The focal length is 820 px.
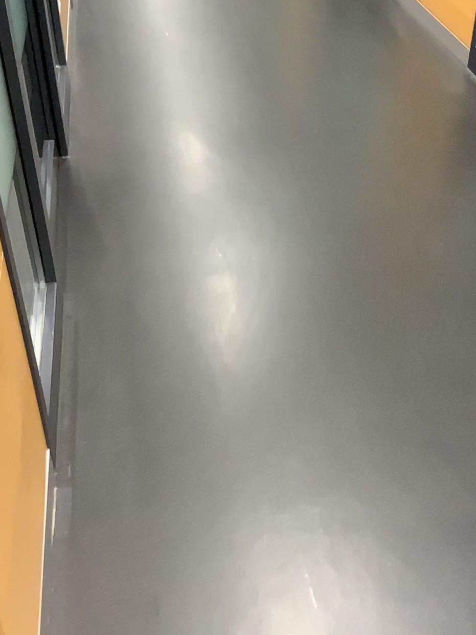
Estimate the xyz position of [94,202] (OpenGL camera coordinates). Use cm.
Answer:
(-48, 38, -275)

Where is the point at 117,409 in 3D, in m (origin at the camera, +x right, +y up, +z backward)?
(-0.29, -0.22, -1.97)

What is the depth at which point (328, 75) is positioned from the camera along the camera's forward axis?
3.64m

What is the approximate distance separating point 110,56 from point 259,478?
271 centimetres

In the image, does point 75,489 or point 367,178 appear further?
point 367,178

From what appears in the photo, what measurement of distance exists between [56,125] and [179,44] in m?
1.06

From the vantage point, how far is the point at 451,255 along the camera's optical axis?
8.12 ft

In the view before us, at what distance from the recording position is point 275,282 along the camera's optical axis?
2.38 metres

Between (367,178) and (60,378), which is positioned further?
(367,178)

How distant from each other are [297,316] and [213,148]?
1060 mm

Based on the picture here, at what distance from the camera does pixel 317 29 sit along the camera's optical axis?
4.16 meters

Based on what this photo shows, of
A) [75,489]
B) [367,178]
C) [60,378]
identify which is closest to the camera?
[75,489]

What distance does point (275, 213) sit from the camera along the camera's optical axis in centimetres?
268

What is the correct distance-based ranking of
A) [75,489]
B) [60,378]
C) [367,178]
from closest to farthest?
1. [75,489]
2. [60,378]
3. [367,178]

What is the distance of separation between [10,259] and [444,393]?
3.51ft

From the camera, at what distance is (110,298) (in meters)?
2.32

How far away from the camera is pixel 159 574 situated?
5.25ft

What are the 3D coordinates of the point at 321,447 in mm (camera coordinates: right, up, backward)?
(190, -297, -1858)

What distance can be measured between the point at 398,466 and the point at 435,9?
3022 millimetres

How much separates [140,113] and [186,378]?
162 centimetres

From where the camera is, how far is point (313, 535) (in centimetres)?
166

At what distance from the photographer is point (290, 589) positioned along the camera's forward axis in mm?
1562
